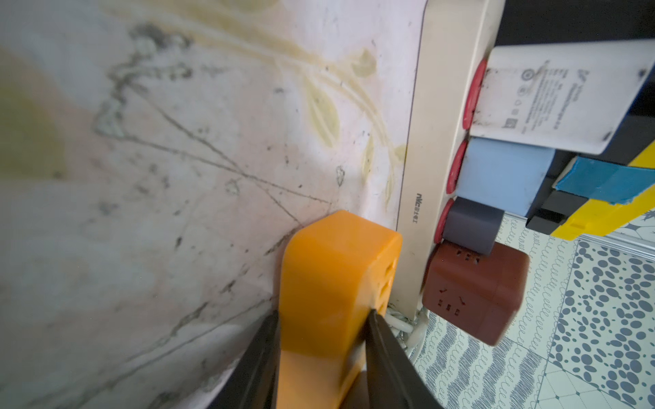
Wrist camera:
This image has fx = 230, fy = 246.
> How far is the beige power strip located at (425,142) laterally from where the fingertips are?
6.6 cm to the right.
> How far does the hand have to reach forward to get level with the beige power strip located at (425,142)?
The beige power strip located at (425,142): 8.6 cm.
